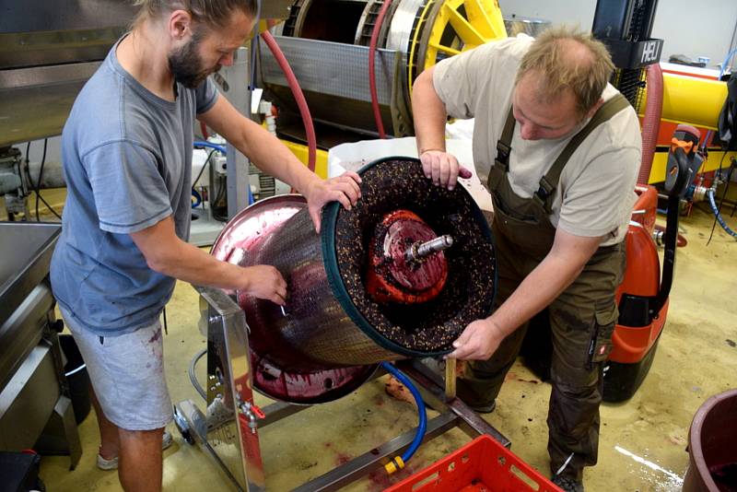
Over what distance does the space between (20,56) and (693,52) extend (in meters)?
4.29

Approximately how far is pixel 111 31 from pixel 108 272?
0.77 m

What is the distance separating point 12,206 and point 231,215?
96 cm

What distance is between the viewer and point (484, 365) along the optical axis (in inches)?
76.3

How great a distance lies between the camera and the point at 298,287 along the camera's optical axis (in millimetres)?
1196

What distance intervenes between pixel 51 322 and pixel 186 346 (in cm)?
72

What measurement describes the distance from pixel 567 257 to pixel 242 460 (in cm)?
89

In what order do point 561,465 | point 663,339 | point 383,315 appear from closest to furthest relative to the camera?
point 383,315 < point 561,465 < point 663,339

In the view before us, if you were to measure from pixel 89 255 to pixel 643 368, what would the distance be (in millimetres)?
1882

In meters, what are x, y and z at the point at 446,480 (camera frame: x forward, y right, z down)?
(1.46, 0.19, 0.57)

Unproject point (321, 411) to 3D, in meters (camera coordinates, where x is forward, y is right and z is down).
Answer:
(2.02, -0.16, 0.56)

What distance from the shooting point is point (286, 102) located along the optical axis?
11.6 ft

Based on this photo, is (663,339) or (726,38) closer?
(663,339)

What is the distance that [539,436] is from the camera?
78.2 inches

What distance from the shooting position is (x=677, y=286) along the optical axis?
2.95 m

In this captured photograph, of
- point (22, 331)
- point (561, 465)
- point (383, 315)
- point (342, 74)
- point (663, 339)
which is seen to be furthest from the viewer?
point (342, 74)

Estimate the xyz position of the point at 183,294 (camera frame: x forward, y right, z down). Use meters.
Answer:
(2.58, -0.80, 0.21)

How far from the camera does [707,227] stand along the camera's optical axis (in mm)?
3625

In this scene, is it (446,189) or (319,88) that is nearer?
(446,189)

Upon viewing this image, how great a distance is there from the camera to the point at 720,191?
13.0 feet

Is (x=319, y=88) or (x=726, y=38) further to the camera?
(x=726, y=38)

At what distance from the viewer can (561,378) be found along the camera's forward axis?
1704mm

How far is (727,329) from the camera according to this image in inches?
103
